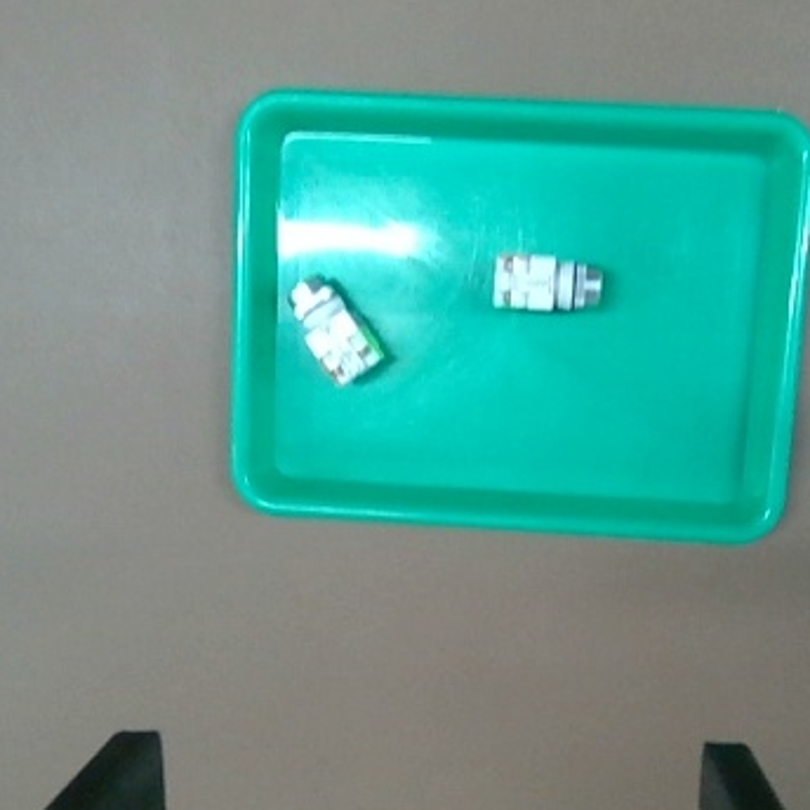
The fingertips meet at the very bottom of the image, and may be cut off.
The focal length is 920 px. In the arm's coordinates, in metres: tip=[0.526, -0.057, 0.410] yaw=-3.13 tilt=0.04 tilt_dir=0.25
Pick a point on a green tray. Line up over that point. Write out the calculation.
Green tray: at (632, 417)
Where the gripper would land: (501, 484)
Error right in the image ≈ 0.082 m
Error up in the image ≈ 0.040 m
Image right, in the arm's axes = (cos(yaw), sin(yaw)) = (cos(-3.13), sin(-3.13)) = (-1.000, -0.012)
Image up, in the arm's axes = (-sin(yaw), cos(yaw)) = (0.012, -1.000)
Move = error right × image right + error up × image up = 0.082 × (-1.000, -0.012) + 0.040 × (0.012, -1.000) = (-0.082, -0.041) m
New position = tip + move = (0.526, -0.057) + (-0.082, -0.041) = (0.444, -0.098) m
Length of the move = √((-0.082)² + (-0.041)²) = 0.092 m
Lined up to begin with (within 0.02 m)? 0.092 ≥ 0.02, so no
